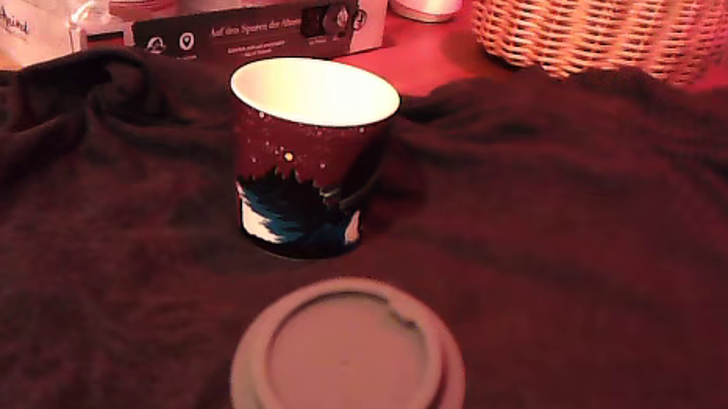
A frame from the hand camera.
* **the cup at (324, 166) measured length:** 10.5 centimetres
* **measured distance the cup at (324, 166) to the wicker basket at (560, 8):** 37.5 centimetres
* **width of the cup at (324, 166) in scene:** 7.0 centimetres
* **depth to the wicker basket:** 59.2 centimetres
